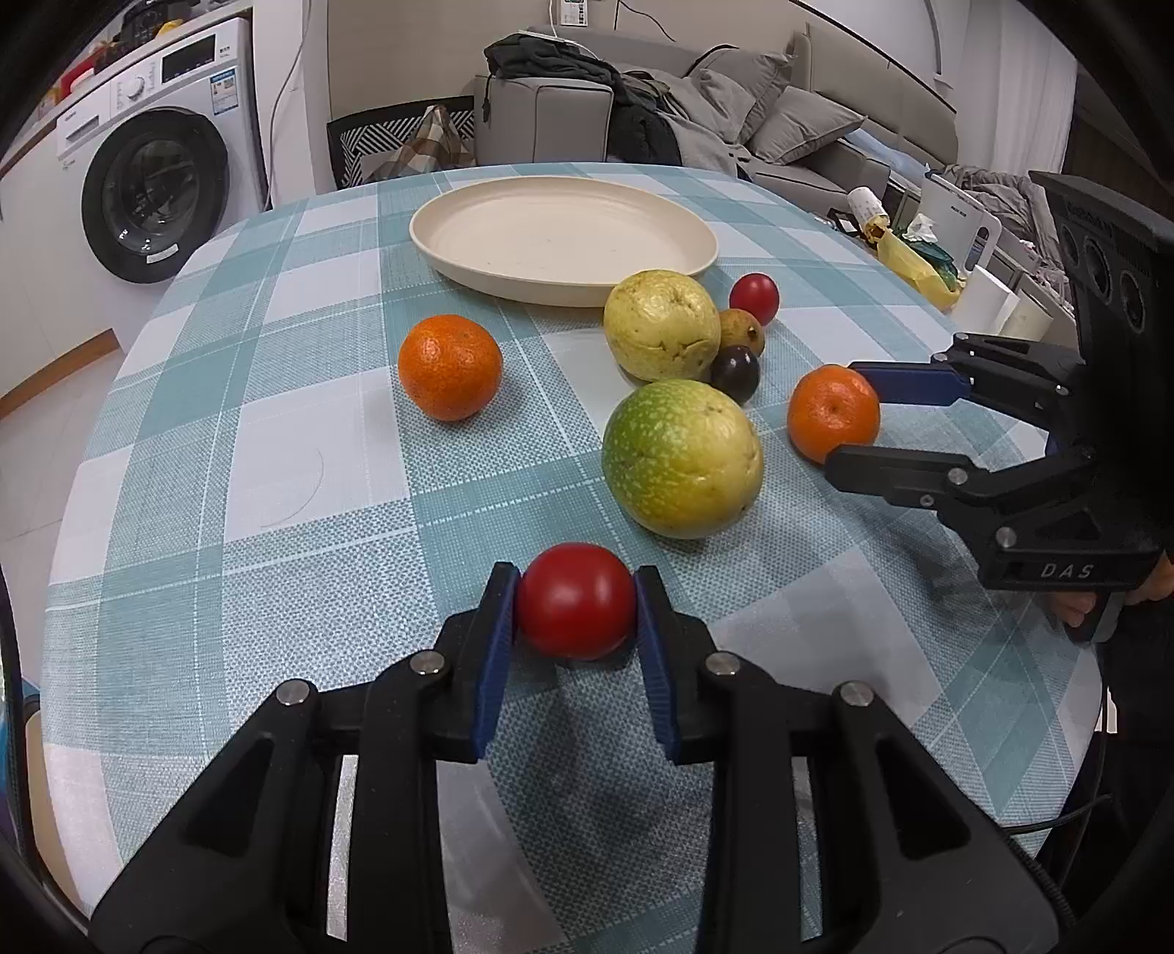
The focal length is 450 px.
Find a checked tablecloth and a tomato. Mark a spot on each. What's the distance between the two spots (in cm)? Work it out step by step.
Checked tablecloth: pixel (243, 470), depth ≈ 14.7 cm
Tomato: pixel (574, 600), depth ≈ 10.3 cm
Difference across the image ≈ 13.8 cm
Depth difference = 14.7 − 10.3 = 4.4 cm
Straight-line distance = √(difference across the image² + depth difference²) = √(13.8² + 4.4²) = 14.5 cm
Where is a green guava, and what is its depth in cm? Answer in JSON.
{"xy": [681, 457], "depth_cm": 11.7}
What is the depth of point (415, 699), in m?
0.068
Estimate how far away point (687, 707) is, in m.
0.071
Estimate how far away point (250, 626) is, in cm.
11.0
